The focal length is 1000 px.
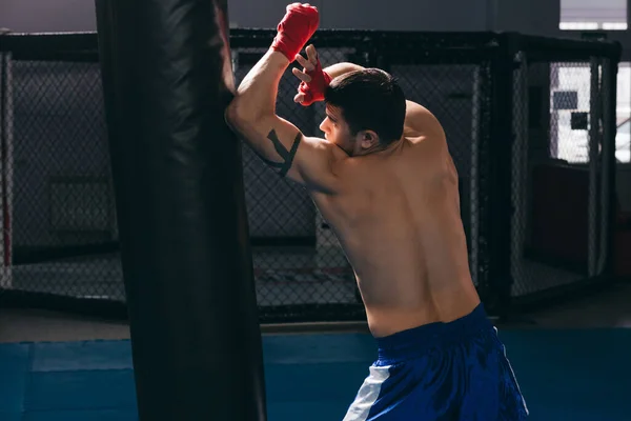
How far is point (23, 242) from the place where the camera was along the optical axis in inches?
400

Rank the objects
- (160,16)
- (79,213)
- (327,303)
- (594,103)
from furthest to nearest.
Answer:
(79,213) → (594,103) → (327,303) → (160,16)

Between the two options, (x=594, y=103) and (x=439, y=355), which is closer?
(x=439, y=355)

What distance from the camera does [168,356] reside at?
278cm

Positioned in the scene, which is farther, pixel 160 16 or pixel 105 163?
pixel 105 163

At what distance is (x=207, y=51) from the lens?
2703 mm

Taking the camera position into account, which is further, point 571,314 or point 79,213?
point 79,213

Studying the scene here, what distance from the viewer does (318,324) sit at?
288 inches

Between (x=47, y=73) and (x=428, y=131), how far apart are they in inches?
301

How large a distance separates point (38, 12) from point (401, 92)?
800 cm

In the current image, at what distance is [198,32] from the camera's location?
8.79 ft

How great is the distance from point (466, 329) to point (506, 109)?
14.5 feet

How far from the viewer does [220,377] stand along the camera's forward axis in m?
2.82

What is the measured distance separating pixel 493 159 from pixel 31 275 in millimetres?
4626

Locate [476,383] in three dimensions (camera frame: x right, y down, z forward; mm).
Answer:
(460, 493, 2840)

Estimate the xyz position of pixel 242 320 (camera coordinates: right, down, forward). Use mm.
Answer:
(-210, 316, 2863)

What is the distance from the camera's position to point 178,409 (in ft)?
9.16

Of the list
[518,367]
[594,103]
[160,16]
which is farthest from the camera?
[594,103]

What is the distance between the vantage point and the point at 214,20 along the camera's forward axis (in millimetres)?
2727

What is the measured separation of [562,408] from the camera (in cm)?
513

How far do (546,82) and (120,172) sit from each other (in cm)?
812

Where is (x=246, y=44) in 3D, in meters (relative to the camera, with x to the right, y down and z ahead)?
(-0.47, -1.14, 6.86)

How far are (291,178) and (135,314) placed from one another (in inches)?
23.4
